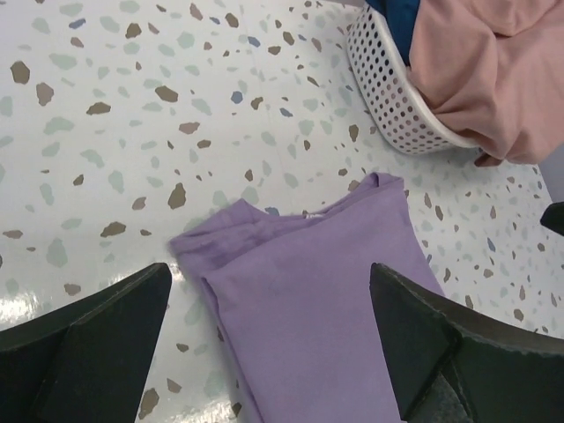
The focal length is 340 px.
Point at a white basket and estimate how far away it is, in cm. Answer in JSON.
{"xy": [408, 125], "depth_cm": 38.8}
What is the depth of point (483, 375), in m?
0.065
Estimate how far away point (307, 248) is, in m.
0.321
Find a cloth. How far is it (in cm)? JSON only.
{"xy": [285, 281], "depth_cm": 30.4}
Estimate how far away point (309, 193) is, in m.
0.367
